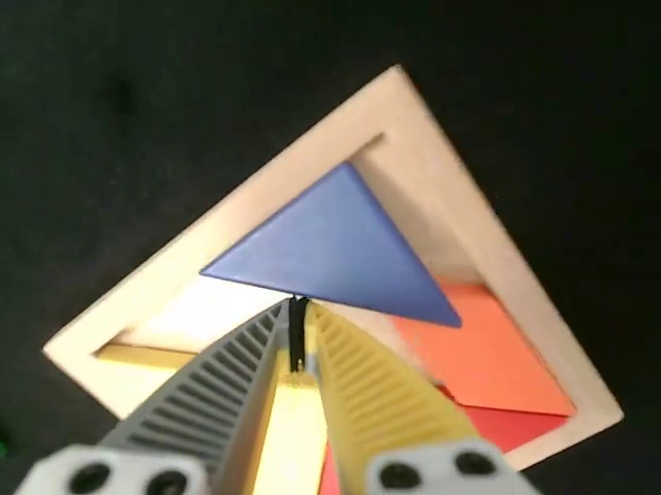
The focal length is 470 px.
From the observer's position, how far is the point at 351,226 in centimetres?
11.1

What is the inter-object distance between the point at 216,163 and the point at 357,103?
3.7 centimetres

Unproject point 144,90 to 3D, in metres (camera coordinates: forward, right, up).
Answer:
(0.108, -0.040, 0.035)

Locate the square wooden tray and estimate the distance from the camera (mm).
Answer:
[453,174], 109 mm

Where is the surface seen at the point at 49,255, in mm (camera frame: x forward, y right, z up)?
(125, -72, -4)

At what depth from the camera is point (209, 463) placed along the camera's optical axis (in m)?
0.075

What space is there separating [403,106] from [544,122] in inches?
1.34

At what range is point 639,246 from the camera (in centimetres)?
12.0

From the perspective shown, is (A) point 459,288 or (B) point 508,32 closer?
(B) point 508,32

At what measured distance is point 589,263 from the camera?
12.2 centimetres

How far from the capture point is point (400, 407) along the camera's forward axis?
88 millimetres

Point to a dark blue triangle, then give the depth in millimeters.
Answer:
[331,246], 113 millimeters

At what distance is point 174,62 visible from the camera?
0.345ft

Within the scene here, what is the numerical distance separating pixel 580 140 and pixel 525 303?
0.137ft

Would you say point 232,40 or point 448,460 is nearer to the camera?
point 448,460

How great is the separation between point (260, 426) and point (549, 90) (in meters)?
0.097

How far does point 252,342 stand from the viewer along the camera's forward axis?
10.7 centimetres

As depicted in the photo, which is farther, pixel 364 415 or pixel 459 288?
pixel 459 288

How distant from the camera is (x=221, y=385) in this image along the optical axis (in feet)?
0.307
